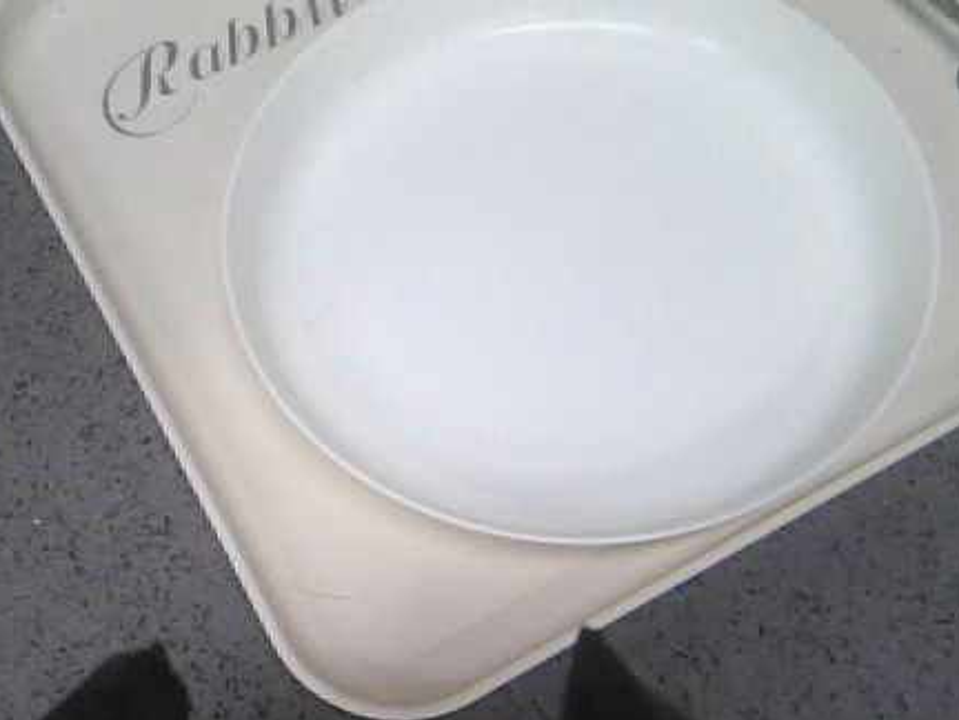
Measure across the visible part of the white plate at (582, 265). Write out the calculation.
Real span: about 18.3 cm
Edge pixels: (227, 271), (935, 271)
Apparent span = 935 - 227 = 708 px
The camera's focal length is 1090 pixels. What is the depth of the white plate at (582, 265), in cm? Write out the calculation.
Depth = focal length * real span / apparent span = 1090 * 18.3 / 708 = 28.2 cm
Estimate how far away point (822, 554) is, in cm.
26.9
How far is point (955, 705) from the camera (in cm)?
25.2
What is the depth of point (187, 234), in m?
0.32
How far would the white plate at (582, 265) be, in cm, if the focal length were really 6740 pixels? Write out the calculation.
Depth = focal length * real span / apparent span = 6740 * 18.3 / 708 = 174.2 cm
